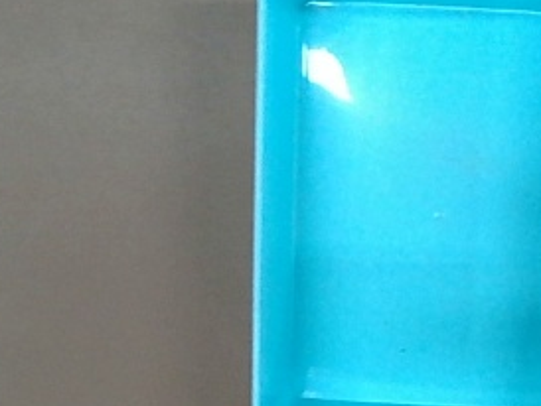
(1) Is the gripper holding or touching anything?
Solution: No gripper is visible in the photo, and nothing can be seen being held.
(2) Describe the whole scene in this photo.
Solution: A bright blue, shallow container with raised sides fills the right part of the view and runs past the right edge. It looks empty apart from a couple of tiny specks, and a bright patch of light reflects near its upper left corner. To its left is a plain grayish-brown surface.
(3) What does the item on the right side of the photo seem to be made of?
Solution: Smooth, shiny plastic
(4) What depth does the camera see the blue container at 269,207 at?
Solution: 20.0 in.
